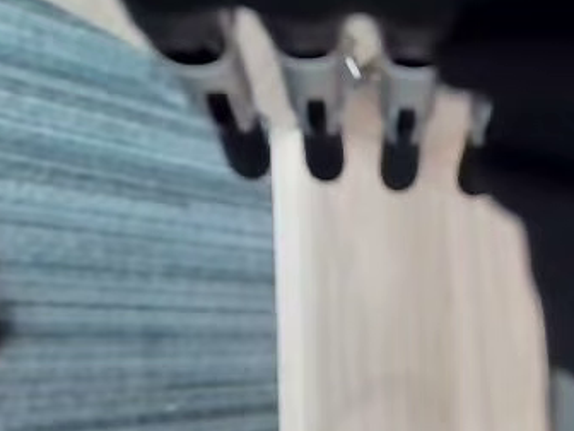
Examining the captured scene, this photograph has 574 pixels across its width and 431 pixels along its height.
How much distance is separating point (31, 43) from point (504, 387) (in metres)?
0.568

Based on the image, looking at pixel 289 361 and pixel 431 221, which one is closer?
pixel 289 361

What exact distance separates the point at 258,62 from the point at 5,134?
204mm

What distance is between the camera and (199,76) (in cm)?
11.8

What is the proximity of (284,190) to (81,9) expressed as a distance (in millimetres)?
213

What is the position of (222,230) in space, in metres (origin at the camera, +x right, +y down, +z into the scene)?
(-0.060, 0.015, 0.531)

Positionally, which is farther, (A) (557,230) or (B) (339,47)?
(B) (339,47)

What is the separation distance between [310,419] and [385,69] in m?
0.407

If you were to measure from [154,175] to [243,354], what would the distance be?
7.23 inches

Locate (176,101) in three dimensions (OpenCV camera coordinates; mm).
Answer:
(-100, -105, 551)

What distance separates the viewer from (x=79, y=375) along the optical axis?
17.27 inches

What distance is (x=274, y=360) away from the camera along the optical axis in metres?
0.516

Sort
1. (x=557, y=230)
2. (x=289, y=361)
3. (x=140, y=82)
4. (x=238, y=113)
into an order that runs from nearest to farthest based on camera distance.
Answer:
(x=557, y=230) < (x=238, y=113) < (x=289, y=361) < (x=140, y=82)

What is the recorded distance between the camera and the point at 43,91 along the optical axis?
49.7 centimetres

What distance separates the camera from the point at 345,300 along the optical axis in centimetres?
49.1

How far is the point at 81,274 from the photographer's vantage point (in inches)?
18.19

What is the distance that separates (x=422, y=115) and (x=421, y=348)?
43.9 centimetres

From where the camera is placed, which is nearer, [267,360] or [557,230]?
[557,230]

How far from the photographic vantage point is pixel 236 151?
151mm

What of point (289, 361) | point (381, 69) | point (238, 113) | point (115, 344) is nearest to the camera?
point (381, 69)

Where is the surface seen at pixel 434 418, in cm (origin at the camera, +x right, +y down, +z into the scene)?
(15.0, 20.8, 49.7)

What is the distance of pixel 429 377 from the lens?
1.667 feet

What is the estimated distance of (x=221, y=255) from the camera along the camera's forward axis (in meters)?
0.523
